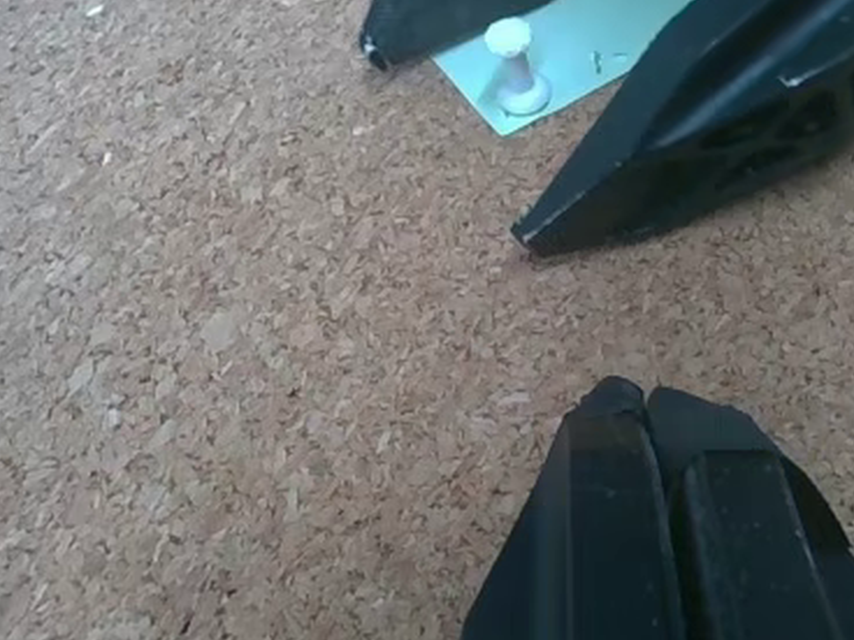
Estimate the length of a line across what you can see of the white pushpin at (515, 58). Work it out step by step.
True size ≈ 1.4 cm
Endpoints: (507, 18), (527, 113)
Apparent size = √((527 - 507)² + (113 - 18)²) = 97 px
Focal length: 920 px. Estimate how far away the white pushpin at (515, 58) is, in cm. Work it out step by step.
Distance from the camera = focal length × true size / apparent size = 920 × 1.4 / 97 = 13.3 cm
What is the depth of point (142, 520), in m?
0.104
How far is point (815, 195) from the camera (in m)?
0.122
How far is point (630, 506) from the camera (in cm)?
7.2
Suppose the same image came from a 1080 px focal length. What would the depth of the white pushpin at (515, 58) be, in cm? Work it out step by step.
Distance from the camera = focal length × true size / apparent size = 1080 × 1.4 / 97 = 15.6 cm
